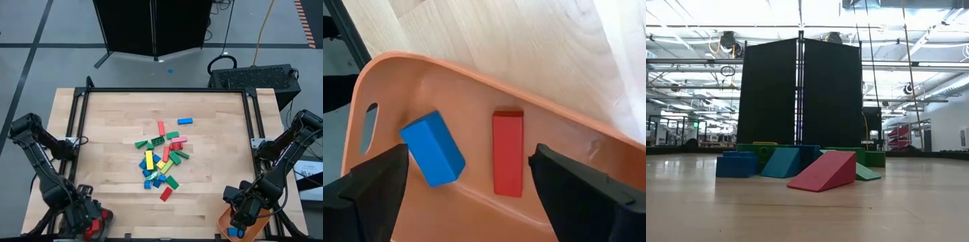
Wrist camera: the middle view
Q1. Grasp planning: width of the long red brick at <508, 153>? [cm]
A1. 2.5 centimetres

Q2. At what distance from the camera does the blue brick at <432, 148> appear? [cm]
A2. 20.4 centimetres

